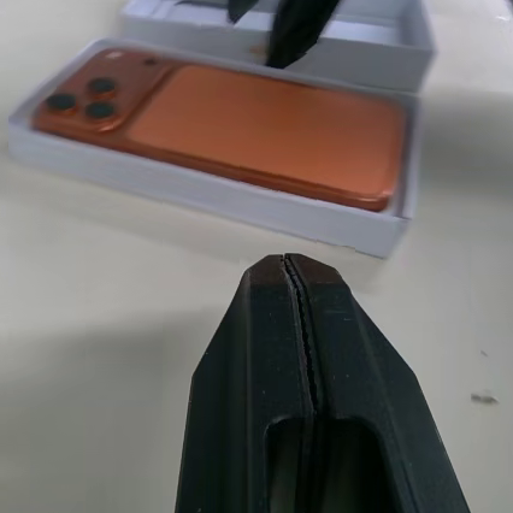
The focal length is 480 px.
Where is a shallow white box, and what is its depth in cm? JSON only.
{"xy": [205, 193], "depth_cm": 18.7}
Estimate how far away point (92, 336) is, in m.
0.15
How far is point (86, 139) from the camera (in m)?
0.19
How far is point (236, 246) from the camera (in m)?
0.18
